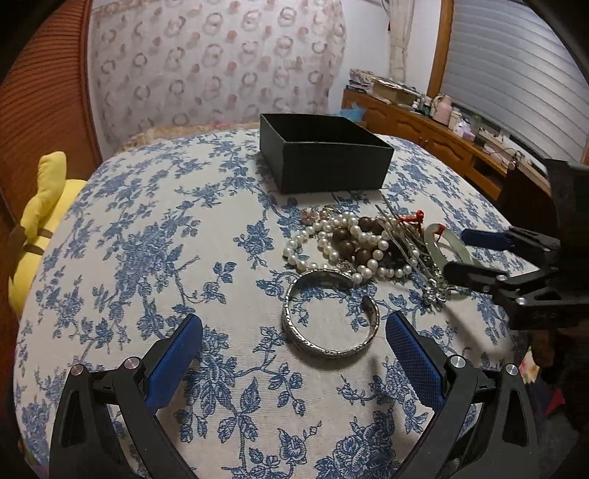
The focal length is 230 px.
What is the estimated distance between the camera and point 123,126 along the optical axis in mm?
1379

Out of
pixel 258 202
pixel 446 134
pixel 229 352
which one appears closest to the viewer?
pixel 229 352

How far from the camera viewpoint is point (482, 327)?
5.30 inches

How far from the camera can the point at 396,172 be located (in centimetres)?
30.4

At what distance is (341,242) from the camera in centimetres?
17.1

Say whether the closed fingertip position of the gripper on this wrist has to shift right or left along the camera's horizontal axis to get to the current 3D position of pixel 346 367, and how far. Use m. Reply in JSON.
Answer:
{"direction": "right", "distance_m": 0.030}

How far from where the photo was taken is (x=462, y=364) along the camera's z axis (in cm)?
5.8

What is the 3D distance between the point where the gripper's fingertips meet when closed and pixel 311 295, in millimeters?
22

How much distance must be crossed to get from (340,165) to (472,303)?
0.184m

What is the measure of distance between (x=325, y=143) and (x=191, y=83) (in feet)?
6.609

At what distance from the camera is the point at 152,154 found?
0.959 ft

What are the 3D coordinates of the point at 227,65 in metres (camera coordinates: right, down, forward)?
(-0.572, -1.587, 1.400)

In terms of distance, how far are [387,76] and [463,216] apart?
2.285 metres

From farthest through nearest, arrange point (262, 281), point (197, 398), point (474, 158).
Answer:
point (474, 158) > point (262, 281) > point (197, 398)

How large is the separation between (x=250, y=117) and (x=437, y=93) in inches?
68.99

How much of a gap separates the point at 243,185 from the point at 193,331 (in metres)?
0.172

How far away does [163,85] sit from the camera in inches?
51.32

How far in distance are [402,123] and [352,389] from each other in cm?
181.1

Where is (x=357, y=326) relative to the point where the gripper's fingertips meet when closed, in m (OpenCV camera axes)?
(0.040, 0.013, 0.004)

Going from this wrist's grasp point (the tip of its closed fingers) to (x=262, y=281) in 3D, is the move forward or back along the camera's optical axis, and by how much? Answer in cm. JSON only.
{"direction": "forward", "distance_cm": 2.1}

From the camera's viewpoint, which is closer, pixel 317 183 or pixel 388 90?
pixel 317 183

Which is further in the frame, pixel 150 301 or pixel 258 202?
pixel 258 202

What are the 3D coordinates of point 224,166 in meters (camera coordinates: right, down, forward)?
(-0.089, -0.107, 0.264)

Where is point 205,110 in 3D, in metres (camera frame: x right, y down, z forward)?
(-0.794, -1.253, 1.635)

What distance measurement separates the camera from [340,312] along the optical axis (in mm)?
141

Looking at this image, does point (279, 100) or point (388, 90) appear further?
point (279, 100)

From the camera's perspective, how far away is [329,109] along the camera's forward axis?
1.992 meters
